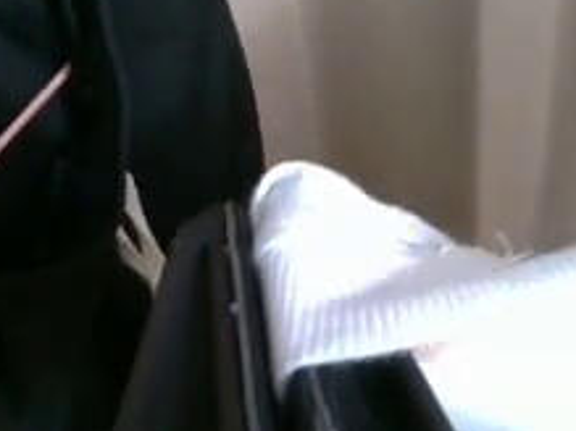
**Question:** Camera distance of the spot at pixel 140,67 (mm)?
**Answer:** Roughly 396 millimeters from the viewpoint.

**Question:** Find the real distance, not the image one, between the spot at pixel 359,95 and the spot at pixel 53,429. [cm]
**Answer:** Close to 44.9 centimeters.

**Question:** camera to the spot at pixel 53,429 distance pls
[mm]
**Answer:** 366 millimeters from the camera.

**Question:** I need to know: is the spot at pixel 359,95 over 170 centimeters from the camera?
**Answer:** No

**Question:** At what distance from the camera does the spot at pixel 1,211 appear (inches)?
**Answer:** It's 14.3 inches away.

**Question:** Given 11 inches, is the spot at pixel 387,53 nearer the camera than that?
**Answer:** No

